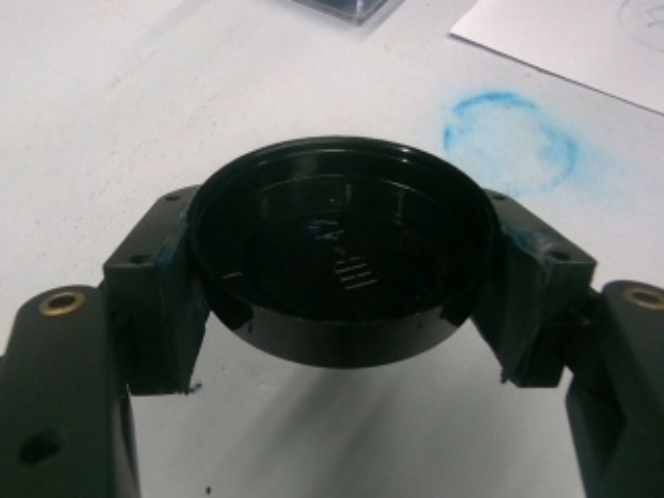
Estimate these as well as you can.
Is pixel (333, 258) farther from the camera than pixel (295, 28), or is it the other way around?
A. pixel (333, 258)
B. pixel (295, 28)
B
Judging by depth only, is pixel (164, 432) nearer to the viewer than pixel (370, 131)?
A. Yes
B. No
A
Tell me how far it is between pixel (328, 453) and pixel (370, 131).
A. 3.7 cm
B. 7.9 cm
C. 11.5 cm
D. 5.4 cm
C
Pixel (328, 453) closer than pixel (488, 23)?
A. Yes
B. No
A
